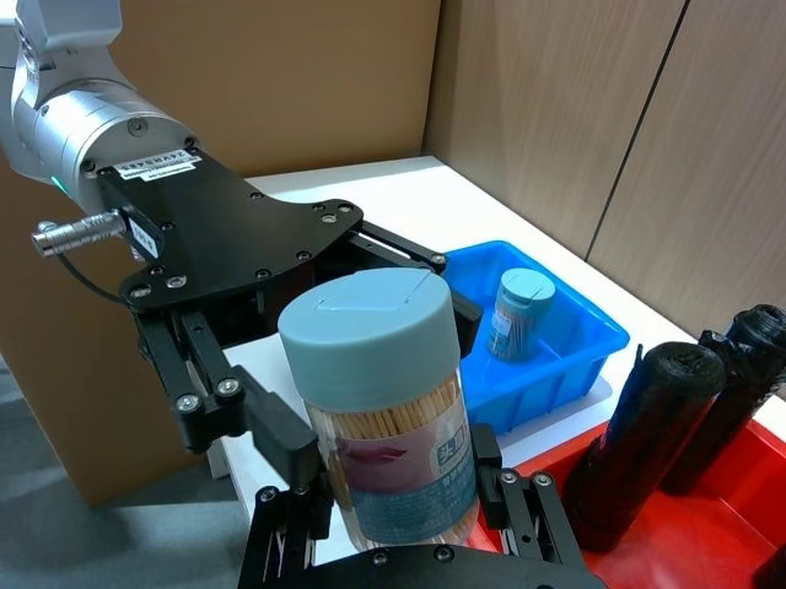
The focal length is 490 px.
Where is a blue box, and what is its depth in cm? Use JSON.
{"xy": [506, 393], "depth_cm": 34.8}
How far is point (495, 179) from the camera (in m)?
0.751
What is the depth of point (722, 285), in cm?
49.5
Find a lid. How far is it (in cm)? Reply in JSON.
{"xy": [370, 338], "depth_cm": 10.7}
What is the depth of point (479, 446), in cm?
14.7
